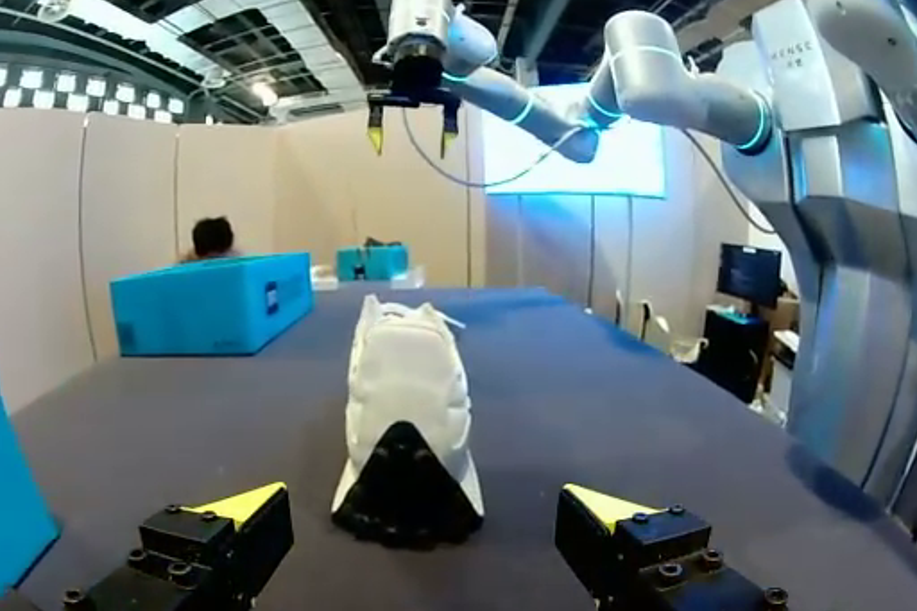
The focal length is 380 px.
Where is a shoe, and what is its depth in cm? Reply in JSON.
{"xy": [407, 486], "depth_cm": 18.3}
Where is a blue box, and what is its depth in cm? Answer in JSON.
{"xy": [221, 307], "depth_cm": 51.2}
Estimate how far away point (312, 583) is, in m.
0.164
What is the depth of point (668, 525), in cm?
6.3
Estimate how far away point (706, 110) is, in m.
0.363
